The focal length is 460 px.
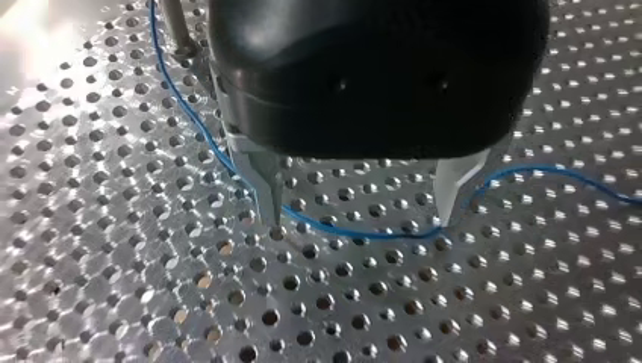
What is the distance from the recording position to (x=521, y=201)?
266 millimetres

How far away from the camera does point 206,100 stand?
0.281 meters

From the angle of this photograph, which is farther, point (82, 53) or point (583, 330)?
point (82, 53)

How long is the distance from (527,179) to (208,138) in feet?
0.620

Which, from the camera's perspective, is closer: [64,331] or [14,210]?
[64,331]

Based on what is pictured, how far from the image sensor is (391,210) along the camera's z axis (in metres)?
0.257

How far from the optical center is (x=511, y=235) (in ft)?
0.843

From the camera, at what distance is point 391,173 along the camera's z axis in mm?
268

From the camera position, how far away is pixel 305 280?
238mm

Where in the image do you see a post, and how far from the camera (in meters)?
[174,26], 0.276 meters

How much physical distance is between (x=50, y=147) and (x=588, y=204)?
12.17 inches

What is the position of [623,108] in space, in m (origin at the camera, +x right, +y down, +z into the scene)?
(0.193, -0.057, 0.301)

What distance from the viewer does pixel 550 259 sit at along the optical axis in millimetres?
252

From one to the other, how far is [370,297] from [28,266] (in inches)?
6.80

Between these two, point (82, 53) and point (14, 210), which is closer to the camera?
point (14, 210)

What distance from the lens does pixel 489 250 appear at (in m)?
0.252

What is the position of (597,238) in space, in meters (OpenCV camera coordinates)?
(0.152, 0.024, 0.260)

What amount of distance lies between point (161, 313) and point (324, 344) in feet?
0.267
